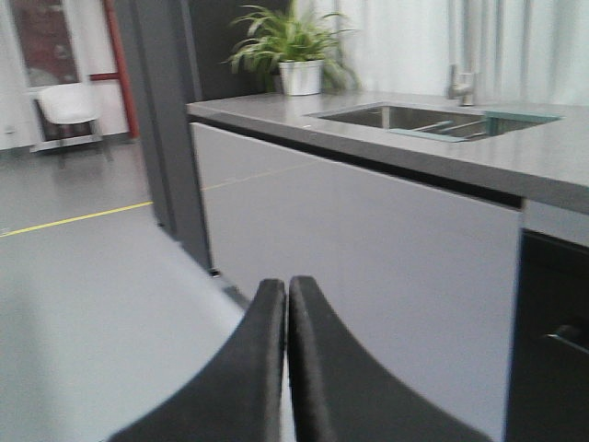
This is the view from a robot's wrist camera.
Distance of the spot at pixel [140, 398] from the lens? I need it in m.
1.45 m.
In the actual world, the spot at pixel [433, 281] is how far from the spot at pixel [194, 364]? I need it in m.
roughly 1.02 m
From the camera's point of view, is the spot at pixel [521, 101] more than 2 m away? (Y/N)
N
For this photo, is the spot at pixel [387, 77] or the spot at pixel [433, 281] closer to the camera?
Going with the spot at pixel [433, 281].
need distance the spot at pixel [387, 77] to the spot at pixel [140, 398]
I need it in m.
1.41 m
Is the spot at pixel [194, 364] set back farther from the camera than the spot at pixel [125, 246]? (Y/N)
N
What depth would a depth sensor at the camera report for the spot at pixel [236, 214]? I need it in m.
The camera is 1.65 m from the spot at pixel [236, 214].
